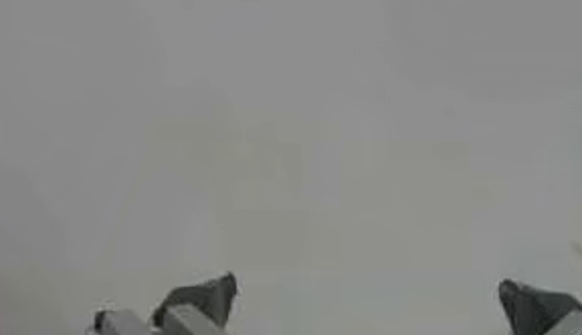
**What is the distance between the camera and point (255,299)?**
Around 69.9 cm

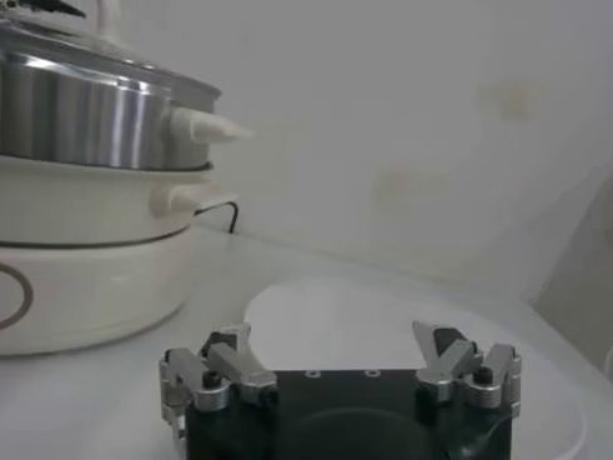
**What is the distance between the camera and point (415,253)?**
Around 72.3 cm

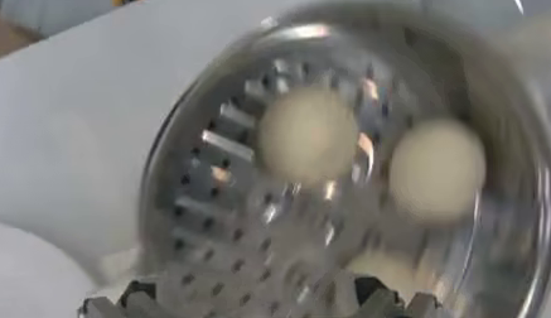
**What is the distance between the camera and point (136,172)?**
Around 42.9 cm

